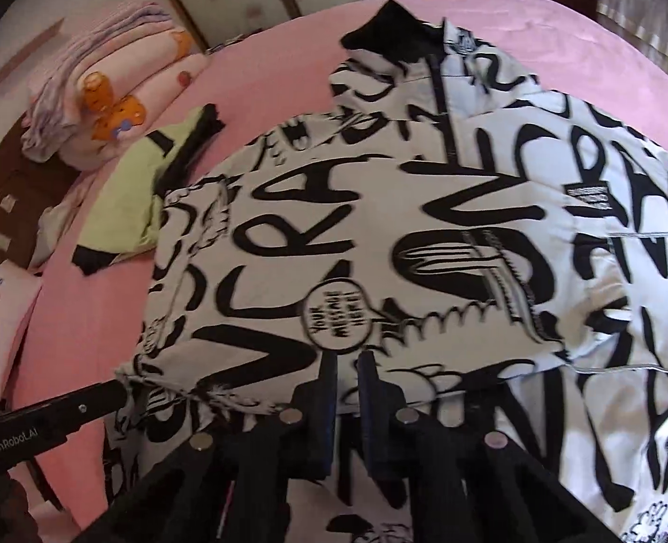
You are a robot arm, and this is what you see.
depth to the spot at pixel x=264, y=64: 612 mm
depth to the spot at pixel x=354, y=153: 263 mm
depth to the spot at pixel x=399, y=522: 114 mm
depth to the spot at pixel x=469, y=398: 142 mm
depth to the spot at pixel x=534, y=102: 214 mm
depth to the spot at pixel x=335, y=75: 305 mm
